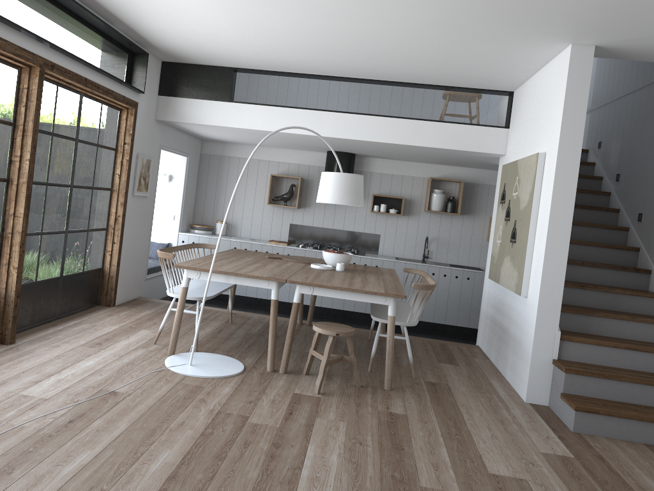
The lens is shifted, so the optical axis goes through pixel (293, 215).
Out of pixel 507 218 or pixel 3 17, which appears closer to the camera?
pixel 3 17

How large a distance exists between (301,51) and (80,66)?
81.2 inches

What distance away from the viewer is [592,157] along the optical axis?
270 inches

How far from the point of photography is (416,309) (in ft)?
17.1

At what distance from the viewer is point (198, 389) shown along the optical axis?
3899 mm

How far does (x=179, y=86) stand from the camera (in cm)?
667

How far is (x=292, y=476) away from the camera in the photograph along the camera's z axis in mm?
2815

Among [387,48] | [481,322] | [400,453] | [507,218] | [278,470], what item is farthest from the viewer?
[481,322]

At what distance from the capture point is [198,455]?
2.92 m

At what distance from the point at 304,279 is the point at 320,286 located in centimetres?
20

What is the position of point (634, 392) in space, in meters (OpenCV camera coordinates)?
(2.49, 1.30, 4.13)

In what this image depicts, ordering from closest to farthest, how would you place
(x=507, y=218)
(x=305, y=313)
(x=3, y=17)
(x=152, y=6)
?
(x=3, y=17) → (x=152, y=6) → (x=507, y=218) → (x=305, y=313)

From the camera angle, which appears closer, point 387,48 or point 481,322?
point 387,48

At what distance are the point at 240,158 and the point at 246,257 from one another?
3.05m

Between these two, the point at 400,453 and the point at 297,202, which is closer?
the point at 400,453

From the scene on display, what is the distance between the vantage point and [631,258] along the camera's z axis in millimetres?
5414

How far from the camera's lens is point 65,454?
277cm

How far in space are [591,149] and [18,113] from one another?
249 inches

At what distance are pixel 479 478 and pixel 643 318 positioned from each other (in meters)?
2.51

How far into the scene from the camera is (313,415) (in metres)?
3.67

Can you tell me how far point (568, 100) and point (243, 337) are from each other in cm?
353

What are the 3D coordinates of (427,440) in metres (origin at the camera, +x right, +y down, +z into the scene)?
(0.83, 1.39, 3.48)

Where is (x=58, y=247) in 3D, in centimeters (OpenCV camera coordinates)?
(-218, 30, 521)
